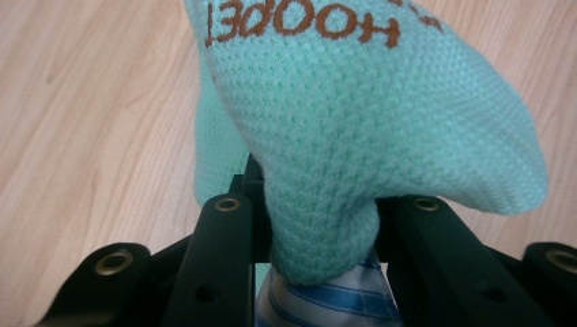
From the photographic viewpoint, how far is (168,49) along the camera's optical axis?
0.189 metres

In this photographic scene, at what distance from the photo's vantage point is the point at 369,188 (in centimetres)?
7.2

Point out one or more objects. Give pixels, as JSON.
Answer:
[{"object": "sock", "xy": [354, 136]}]

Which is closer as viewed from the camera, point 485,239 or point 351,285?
point 351,285

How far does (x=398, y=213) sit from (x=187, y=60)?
0.164 metres

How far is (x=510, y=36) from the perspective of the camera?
167 mm

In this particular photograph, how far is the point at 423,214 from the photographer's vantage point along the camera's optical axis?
74mm

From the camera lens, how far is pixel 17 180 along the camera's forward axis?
0.625ft

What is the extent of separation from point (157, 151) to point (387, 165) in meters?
0.154

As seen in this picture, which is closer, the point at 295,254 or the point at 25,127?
the point at 295,254

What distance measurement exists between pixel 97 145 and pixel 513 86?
25.1 cm

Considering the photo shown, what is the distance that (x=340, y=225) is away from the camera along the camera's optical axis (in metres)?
0.075

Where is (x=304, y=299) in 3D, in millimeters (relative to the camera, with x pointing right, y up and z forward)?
(4, -35, 77)

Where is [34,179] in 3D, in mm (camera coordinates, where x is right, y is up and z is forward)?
(-164, -10, 189)

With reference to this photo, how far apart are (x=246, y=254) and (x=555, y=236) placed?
17.4 cm

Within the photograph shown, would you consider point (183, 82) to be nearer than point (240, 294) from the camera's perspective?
No

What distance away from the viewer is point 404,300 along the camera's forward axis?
0.071 metres

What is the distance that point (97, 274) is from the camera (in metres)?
0.057
